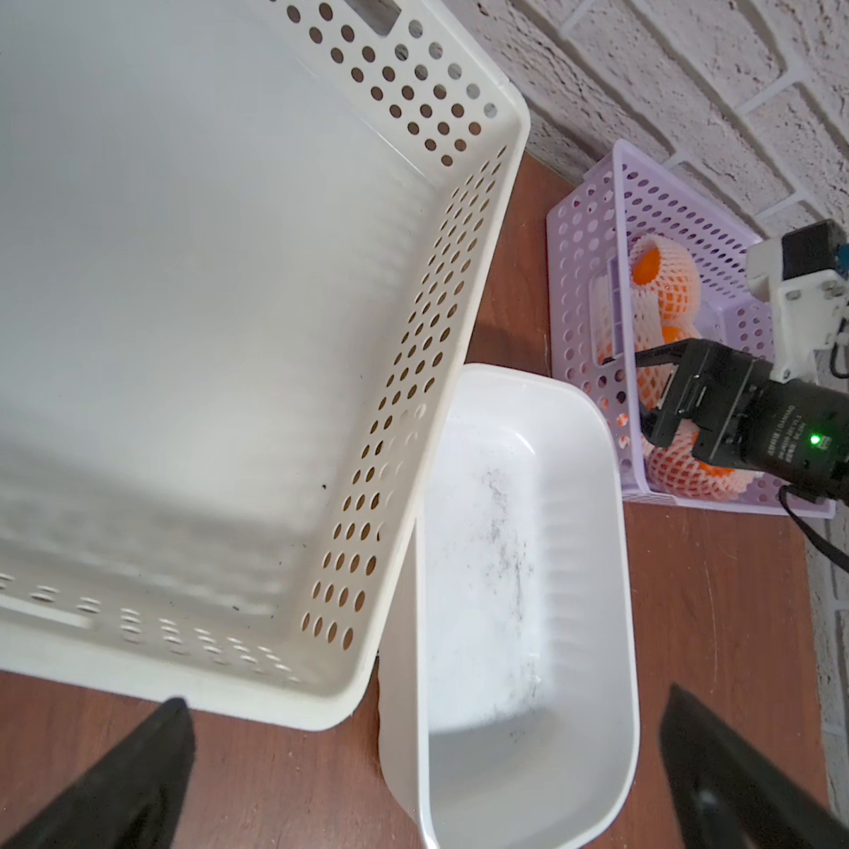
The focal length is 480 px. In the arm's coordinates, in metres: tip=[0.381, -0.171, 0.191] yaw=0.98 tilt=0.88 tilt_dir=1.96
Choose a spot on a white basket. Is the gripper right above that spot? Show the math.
White basket: at (132, 234)
Where the gripper would land: (235, 617)
Gap right in the picture ≈ -0.063 m
Gap up in the picture ≈ 0.175 m
Picture right, in the arm's axes = (cos(yaw), sin(yaw)) = (cos(0.98), sin(0.98)) = (0.557, 0.830)
Picture up, in the arm's axes = (-sin(yaw), cos(yaw)) = (-0.830, 0.557)
Move = gap right × picture right + gap up × picture up = -0.063 × (0.557, 0.830) + 0.175 × (-0.830, 0.557) = (-0.180, 0.045) m
Target = tip + move = (0.381, -0.171) + (-0.180, 0.045) = (0.201, -0.126) m
Distance to move = √((-0.180)² + 0.045²) = 0.186 m
Lined up (within 0.02 m)? 0.186 ≥ 0.02, so no
